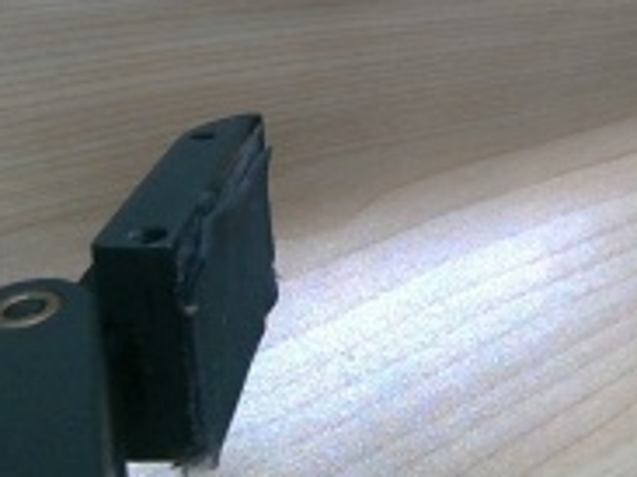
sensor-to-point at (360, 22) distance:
0.211 m
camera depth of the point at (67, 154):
0.173 m
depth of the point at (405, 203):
0.182 m
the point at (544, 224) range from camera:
0.186 m
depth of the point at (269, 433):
0.149 m
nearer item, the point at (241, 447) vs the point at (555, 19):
The point at (241, 447)
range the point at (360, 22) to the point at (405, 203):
0.061 m
